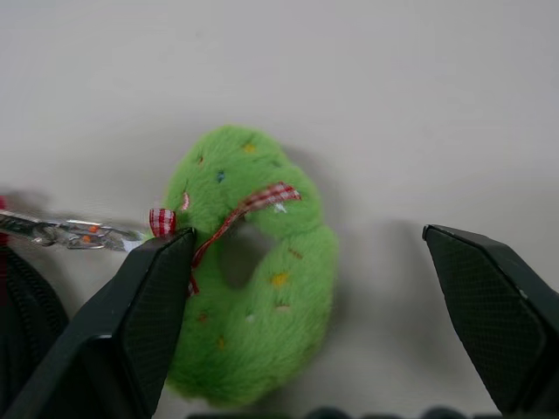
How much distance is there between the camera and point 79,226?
11.5 cm

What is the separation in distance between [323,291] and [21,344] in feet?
0.290

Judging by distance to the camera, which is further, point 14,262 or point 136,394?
point 14,262

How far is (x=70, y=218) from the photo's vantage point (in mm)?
118

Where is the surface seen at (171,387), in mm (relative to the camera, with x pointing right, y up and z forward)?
(-25, -42, 81)

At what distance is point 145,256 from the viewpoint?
0.073 meters

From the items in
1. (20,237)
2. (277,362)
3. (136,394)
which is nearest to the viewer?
(136,394)

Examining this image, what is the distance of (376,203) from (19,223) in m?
0.121

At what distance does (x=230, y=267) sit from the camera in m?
0.109

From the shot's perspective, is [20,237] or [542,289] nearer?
[542,289]

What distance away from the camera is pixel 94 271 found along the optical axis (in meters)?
0.113

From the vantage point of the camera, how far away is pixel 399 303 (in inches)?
3.98

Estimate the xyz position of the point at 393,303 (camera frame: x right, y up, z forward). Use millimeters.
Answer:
(35, -28, 101)

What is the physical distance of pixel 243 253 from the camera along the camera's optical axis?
0.110 metres

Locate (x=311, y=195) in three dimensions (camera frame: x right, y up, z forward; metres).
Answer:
(0.010, 0.004, 0.093)

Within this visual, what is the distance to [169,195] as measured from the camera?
0.350 ft

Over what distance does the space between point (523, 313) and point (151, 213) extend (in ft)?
0.303

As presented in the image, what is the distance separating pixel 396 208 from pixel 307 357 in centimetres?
5.7

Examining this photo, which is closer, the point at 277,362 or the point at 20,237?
the point at 277,362

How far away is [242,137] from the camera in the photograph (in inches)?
4.23

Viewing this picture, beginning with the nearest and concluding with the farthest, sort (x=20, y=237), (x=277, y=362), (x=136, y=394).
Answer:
(x=136, y=394) → (x=277, y=362) → (x=20, y=237)

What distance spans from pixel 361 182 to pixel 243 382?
2.88 inches

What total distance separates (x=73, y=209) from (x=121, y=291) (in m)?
0.071
